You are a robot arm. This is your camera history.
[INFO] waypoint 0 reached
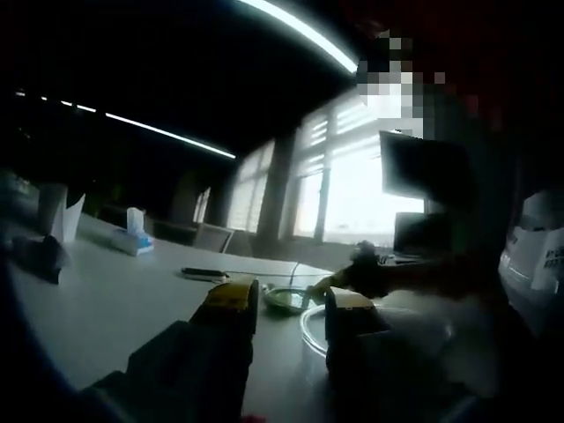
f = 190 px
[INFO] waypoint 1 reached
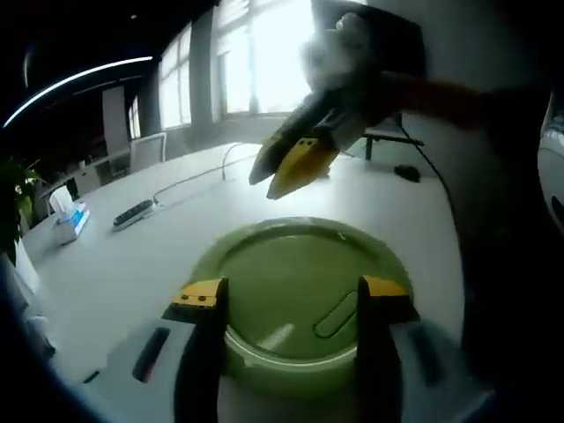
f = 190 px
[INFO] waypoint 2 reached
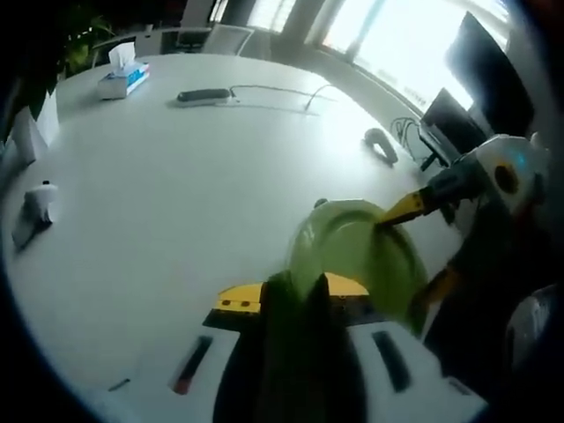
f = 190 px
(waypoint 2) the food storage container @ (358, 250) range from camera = 5.9 inches
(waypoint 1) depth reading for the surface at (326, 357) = 3.0 inches
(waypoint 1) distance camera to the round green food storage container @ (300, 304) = 4.5 inches
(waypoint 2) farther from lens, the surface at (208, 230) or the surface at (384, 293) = the surface at (208, 230)
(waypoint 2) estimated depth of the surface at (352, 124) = 22.0 inches
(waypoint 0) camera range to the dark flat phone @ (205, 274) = 16.4 inches
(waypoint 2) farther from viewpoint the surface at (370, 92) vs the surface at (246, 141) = the surface at (370, 92)
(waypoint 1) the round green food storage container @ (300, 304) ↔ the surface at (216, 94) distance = 91.8 inches
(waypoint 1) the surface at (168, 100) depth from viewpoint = 103.5 inches
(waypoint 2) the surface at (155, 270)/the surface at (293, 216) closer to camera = the surface at (155, 270)
